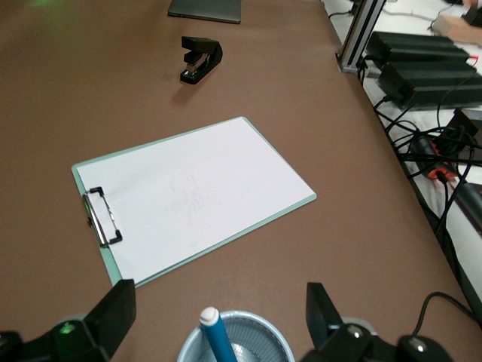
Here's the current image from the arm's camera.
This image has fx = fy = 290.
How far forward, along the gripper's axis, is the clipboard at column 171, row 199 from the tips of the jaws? 25.5 cm
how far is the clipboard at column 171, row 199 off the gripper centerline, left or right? 8.9 cm to the left
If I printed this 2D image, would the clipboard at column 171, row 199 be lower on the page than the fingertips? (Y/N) N
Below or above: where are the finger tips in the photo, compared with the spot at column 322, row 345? above
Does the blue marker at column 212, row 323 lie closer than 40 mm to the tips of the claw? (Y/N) Y
